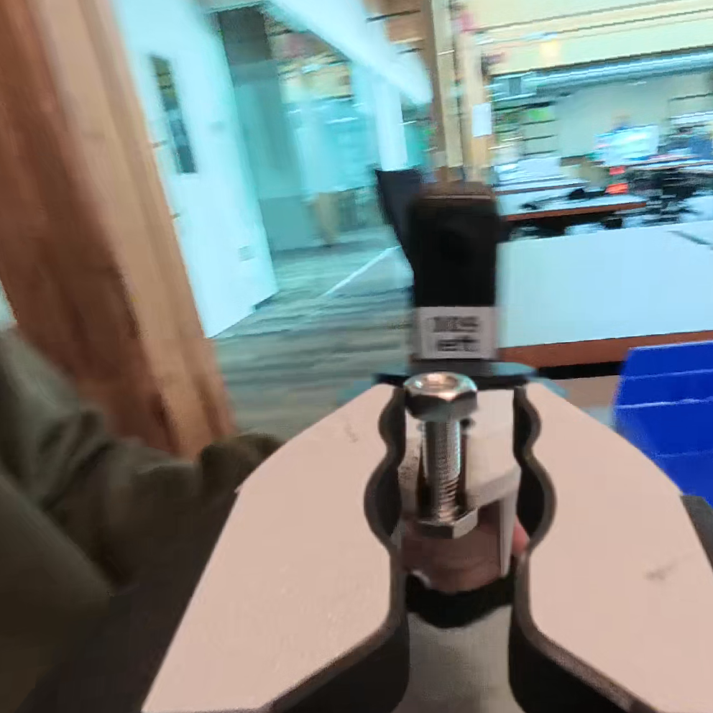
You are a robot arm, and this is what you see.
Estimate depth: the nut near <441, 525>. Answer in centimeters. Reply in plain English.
The nut near <441, 525> sits 14.5 cm from the camera.
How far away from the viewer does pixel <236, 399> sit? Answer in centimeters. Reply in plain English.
From the lens, pixel <236, 399> is about 329.5 cm away.
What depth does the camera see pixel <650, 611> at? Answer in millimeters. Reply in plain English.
Looking through the camera, pixel <650, 611> is about 65 mm away.
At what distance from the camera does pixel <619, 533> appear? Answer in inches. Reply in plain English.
Pixel <619, 533> appears at a camera distance of 3.1 in.
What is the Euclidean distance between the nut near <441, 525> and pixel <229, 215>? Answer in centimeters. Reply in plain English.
Between the nut near <441, 525> and pixel <229, 215>, the distance is 552.9 cm.
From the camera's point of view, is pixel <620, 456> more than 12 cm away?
no
